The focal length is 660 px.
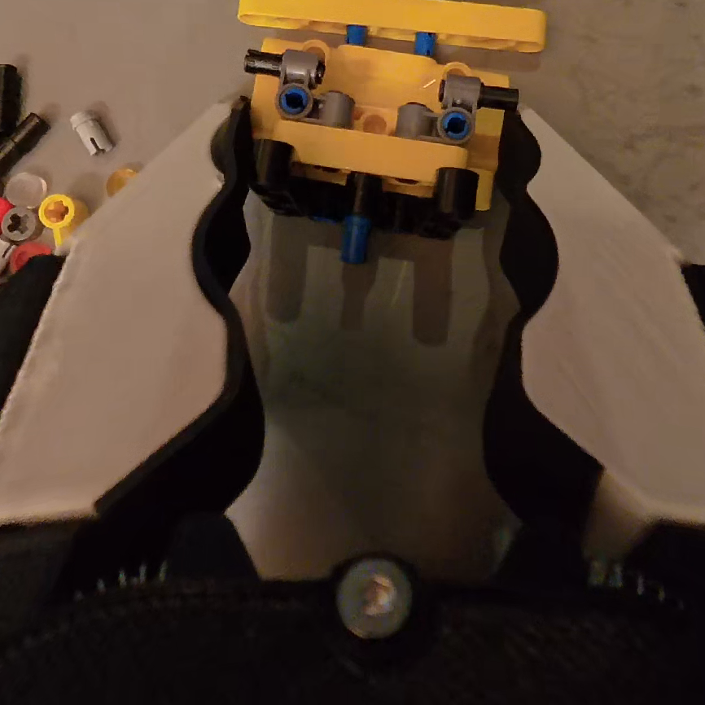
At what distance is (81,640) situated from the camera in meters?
0.06

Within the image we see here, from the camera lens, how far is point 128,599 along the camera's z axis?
0.06 meters

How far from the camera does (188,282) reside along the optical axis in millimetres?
89

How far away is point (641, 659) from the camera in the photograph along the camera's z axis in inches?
2.17

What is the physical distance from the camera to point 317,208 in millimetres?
134
